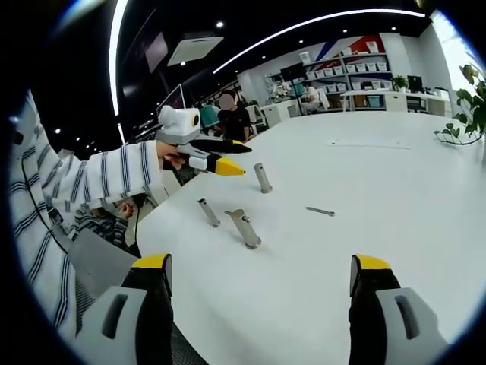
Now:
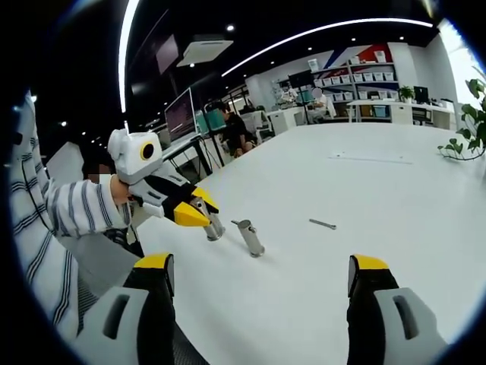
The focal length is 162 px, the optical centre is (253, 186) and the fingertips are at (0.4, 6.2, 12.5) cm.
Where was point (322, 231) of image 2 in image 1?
[320, 219]
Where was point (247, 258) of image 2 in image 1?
[243, 249]
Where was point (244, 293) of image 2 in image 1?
[242, 287]
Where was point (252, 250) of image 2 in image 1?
[247, 241]
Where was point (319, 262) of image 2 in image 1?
[318, 252]
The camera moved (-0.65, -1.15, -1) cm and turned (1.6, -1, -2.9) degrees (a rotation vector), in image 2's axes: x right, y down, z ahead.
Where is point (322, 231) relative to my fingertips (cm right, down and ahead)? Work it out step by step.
In image 1: (320, 219)
Lens distortion: small
With the camera's turn undone = (320, 219) rotated by (-1.6, 1, 2.9) degrees = (322, 227)
Parallax in y = 227 - 231 = -4 px, too small to triangulate
Depth ≈ 24.0 cm
Right of the camera ≈ 11.3 cm
Down from the camera ≈ 7.5 cm
From the fingertips = (right, down, depth) - fingertips = (11.3, 7.5, 24.0) - (0.4, 6.2, 12.5) = (10.9, 1.3, 11.5) cm
Between the fingers? no
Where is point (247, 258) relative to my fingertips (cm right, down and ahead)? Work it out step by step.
In image 1: (243, 249)
Lens distortion: small
With the camera's turn undone = (243, 249) rotated by (-1.6, 1, 2.9) degrees = (242, 254)
Parallax in x = 242 - 247 = -5 px, too small to triangulate
Depth ≈ 24.2 cm
Right of the camera ≈ -1.0 cm
Down from the camera ≈ 11.6 cm
From the fingertips = (right, down, depth) - fingertips = (-1.0, 11.6, 24.2) - (0.4, 6.2, 12.5) = (-1.4, 5.4, 11.7) cm
Between the fingers? no
